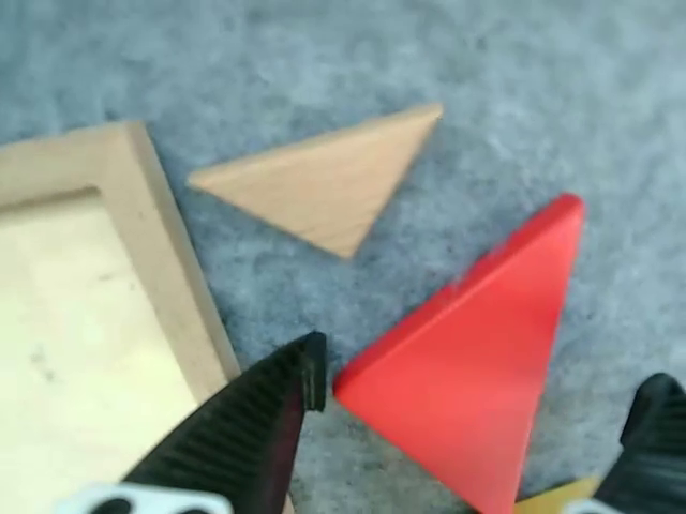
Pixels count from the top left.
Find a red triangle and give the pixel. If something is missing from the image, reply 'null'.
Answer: (482, 343)
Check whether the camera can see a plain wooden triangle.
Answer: yes
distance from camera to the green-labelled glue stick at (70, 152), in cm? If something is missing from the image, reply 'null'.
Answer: null
